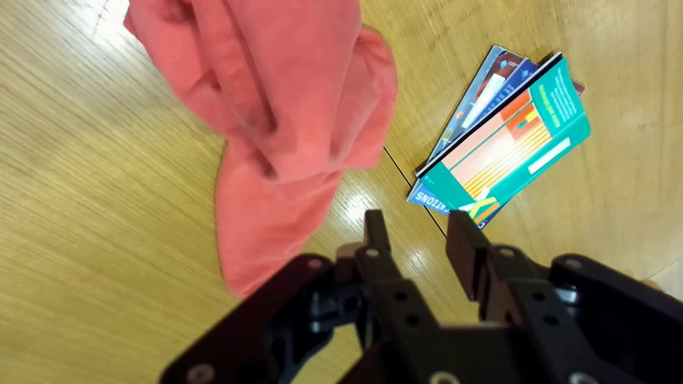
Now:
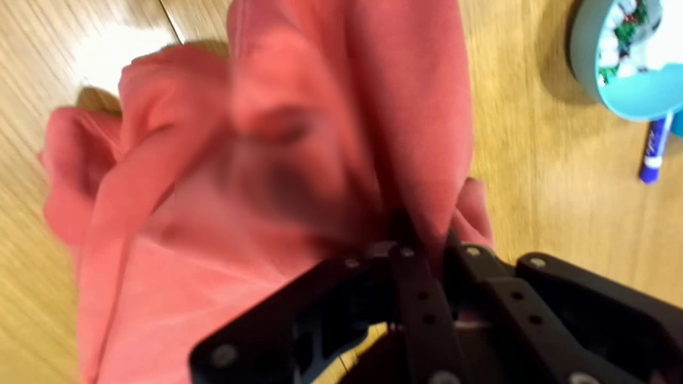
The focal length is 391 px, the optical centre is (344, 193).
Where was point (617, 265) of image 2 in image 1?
[646, 34]
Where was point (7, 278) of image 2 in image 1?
[130, 139]
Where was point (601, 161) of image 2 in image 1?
out of view
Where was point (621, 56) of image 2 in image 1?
out of view
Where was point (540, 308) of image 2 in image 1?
on the gripper
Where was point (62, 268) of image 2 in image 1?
[166, 123]
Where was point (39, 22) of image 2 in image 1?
out of view
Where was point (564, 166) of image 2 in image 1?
out of view
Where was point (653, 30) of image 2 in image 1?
out of view
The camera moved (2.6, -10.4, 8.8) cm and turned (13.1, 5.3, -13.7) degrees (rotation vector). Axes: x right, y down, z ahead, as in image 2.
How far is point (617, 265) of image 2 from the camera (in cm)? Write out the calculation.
Same point in image 1: (646, 34)
Lens distortion: small
Corrected for the turn = (646, 34) rotated by (-13.1, -5.3, 13.7) degrees = (597, 199)
Shift in y = 199 − 265 = -66 px
Pixels from centre = 199 − 193 = 6 px
Depth = (focal length × move down − pixels from centre × move ahead) ÷ shift = (391 × (-10.4) − 6 × 8.8) ÷ (-66) = (-4066.4 − 52.8) ÷ (-66) = -4119.2 ÷ (-66) = 62.4 cm
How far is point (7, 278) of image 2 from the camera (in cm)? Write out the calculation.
Same point in image 1: (130, 139)
Lens distortion: small
Corrected for the turn = (130, 139) rotated by (-13.1, -5.3, 13.7) degrees = (95, 172)
Shift in y = 172 − 278 = -106 px
Pixels from centre = 172 − 193 = -21 px
Depth = (focal length × move down − pixels from centre × move ahead) ÷ shift = (391 × (-10.4) − (-21) × 8.8) ÷ (-106) = (-4066.4 − (-184.8)) ÷ (-106) = -3881.6 ÷ (-106) = 36.6 cm
